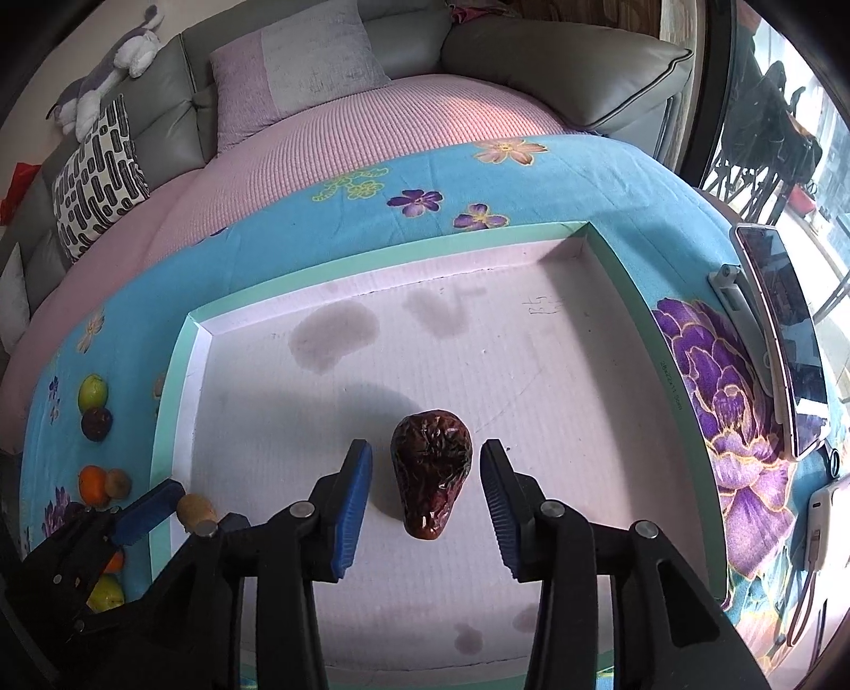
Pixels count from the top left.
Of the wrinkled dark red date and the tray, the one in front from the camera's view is the wrinkled dark red date.
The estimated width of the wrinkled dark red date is 3.1 cm.
